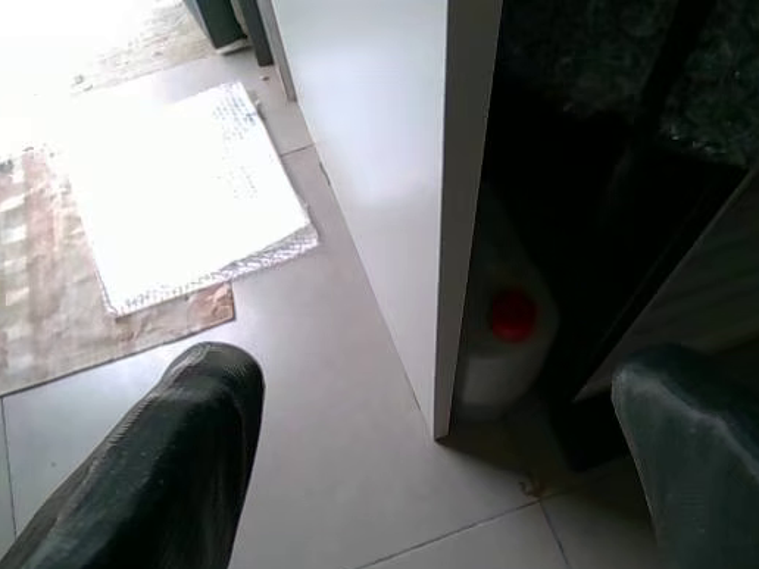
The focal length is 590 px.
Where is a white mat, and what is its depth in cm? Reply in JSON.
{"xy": [177, 193], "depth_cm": 85.8}
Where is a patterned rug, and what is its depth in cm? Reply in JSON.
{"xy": [15, 280], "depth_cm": 82.3}
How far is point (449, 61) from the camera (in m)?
0.19
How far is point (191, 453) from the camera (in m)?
0.07
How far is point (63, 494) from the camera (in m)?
0.06
